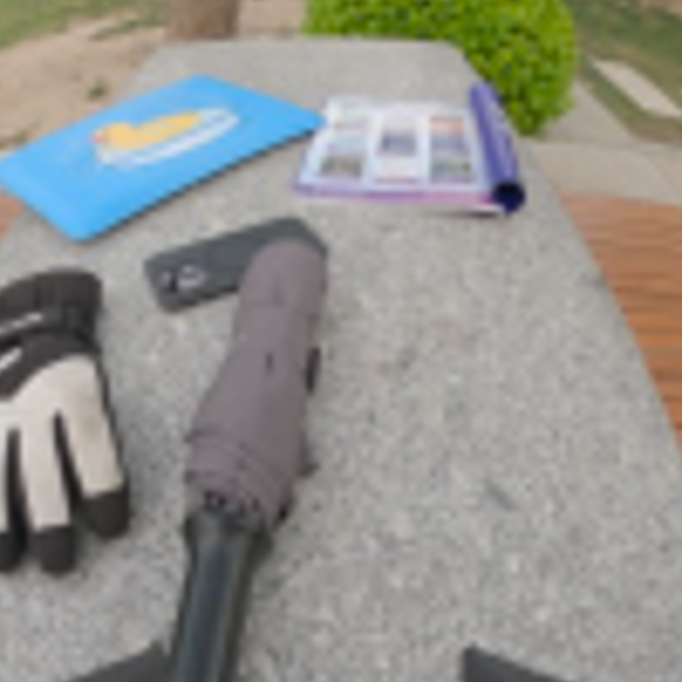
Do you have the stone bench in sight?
yes
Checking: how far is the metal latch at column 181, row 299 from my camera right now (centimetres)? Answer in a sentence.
I don't see a metal latch.
